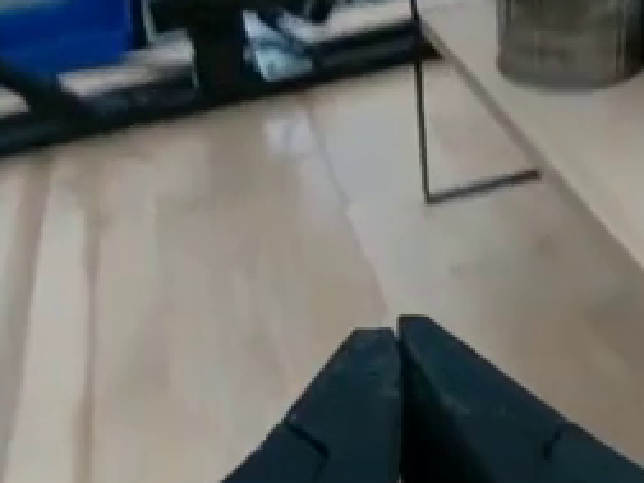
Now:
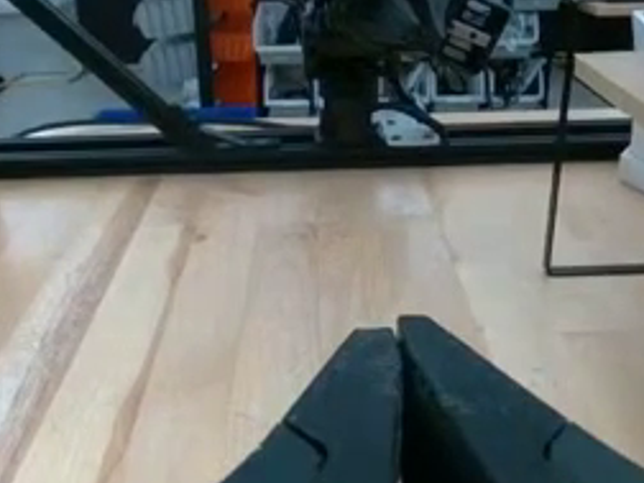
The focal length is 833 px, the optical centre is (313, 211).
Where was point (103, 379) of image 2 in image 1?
[52, 403]
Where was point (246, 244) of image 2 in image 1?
[150, 220]
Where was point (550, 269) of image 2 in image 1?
[429, 196]
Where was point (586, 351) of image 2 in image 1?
[468, 283]
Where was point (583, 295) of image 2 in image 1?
[461, 220]
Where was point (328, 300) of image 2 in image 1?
[240, 272]
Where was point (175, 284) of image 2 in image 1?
[93, 282]
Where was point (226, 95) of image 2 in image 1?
out of view
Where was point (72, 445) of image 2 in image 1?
[42, 480]
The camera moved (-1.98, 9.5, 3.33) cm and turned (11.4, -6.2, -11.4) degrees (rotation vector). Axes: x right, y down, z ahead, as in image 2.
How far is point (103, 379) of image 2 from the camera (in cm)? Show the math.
Same point in image 1: (52, 403)
Lens distortion: small
Without the rotation = (52, 403) rotated by (-11.4, 6.2, 11.4) degrees = (85, 528)
Disparity in y = 528 - 379 = 149 px
Pixels from centre = 528 - 211 = 317 px
Depth = (focal length × move down - pixels from centre × move ahead) / disparity = (833 × 9.5 - 317 × 3.33) / 149 = (7913.5 - 1055.61) / 149 = 6857.89 / 149 = 46.0 cm
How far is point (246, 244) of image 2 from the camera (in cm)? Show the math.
Same point in image 1: (150, 220)
Lens distortion: small
Without the rotation = (150, 220) rotated by (-11.4, 6.2, 11.4) degrees = (224, 362)
Disparity in y = 362 - 244 = 118 px
Pixels from centre = 362 - 211 = 151 px
Depth = (focal length × move down - pixels from centre × move ahead) / disparity = (833 × 9.5 - 151 × 3.33) / 118 = (7913.5 - 502.83) / 118 = 7410.67 / 118 = 62.8 cm
